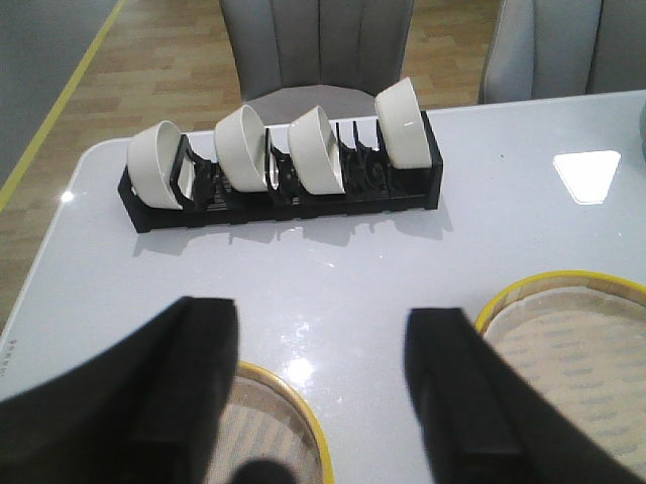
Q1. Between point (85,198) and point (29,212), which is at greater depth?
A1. point (29,212)

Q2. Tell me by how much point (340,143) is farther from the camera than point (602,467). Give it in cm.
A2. 63.0cm

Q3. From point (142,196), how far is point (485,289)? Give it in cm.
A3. 43.2cm

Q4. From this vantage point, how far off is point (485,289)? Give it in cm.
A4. 56.9cm

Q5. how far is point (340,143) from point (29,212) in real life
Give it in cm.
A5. 177.0cm

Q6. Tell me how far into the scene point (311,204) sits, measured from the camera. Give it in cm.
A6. 65.2cm

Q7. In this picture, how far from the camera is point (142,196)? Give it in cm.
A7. 62.8cm

